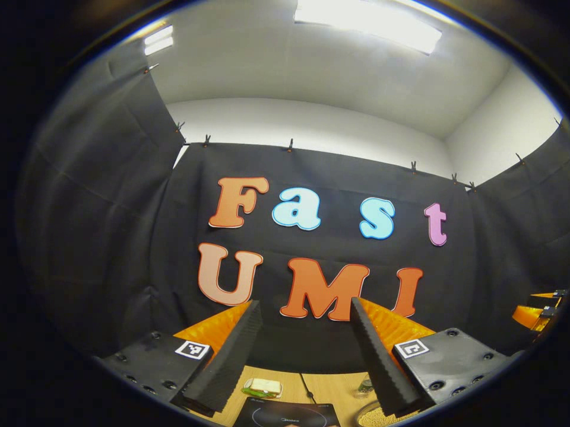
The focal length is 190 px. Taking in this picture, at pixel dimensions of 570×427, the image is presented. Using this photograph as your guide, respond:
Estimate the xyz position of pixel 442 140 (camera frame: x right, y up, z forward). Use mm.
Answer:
(2298, 1264, 1828)

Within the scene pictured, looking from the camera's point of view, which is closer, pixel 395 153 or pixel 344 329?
pixel 344 329

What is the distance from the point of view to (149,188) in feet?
2.450

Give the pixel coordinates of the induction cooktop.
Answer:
[284,415]

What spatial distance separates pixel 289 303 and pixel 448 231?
0.863 metres

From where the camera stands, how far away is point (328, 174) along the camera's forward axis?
897 millimetres

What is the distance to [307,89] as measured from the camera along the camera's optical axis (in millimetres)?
1854

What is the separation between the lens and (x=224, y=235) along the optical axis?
0.793 meters

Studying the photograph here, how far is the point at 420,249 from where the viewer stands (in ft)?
2.203

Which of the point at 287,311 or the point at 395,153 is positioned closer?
the point at 287,311

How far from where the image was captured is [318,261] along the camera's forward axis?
709 mm

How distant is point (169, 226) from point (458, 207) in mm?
1543

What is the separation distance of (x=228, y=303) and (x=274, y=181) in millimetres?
666

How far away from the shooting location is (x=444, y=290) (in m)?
0.589

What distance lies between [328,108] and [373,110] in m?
0.597

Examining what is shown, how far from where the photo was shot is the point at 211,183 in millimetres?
915

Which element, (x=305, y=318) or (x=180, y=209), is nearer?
(x=305, y=318)

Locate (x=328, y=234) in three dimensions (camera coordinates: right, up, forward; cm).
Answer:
(18.0, -9.9, 75.5)
